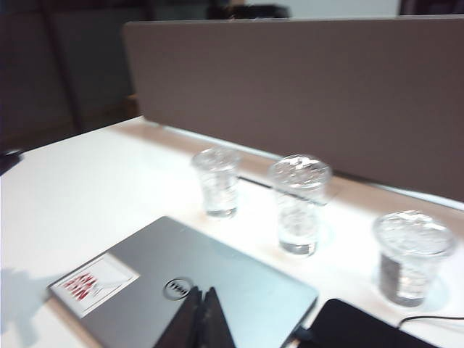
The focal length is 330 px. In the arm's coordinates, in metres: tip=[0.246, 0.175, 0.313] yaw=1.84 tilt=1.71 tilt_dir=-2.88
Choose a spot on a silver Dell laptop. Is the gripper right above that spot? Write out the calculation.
Silver Dell laptop: pixel (126, 293)
Going straight down, the gripper lands: below the picture
Offset right in the picture ≈ -0.155 m
Offset up in the picture ≈ 0.279 m
Picture right, in the arm's axes = (cos(yaw), sin(yaw)) = (cos(1.84), sin(1.84)) = (-0.266, 0.964)
Picture up, in the arm's axes = (-sin(yaw), cos(yaw)) = (-0.964, -0.266)
Move = offset right × picture right + offset up × picture up = -0.155 × (-0.266, 0.964) + 0.279 × (-0.964, -0.266) = (-0.228, -0.224) m
New position = tip + move = (0.246, 0.175) + (-0.228, -0.224) = (0.018, -0.049) m
Length of the move = √((-0.228)² + (-0.224)²) = 0.320 m
Lined up (within 0.02 m)? 0.320 ≥ 0.02, so no
